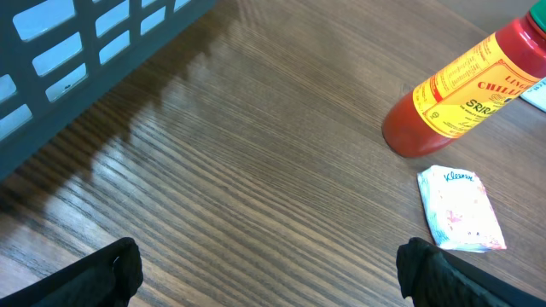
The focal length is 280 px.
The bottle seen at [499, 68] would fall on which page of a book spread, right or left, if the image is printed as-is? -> right
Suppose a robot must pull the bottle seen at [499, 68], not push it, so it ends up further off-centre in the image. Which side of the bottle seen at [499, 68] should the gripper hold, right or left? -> right
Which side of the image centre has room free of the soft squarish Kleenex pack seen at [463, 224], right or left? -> left
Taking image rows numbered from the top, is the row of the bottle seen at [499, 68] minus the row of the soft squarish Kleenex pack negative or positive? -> negative
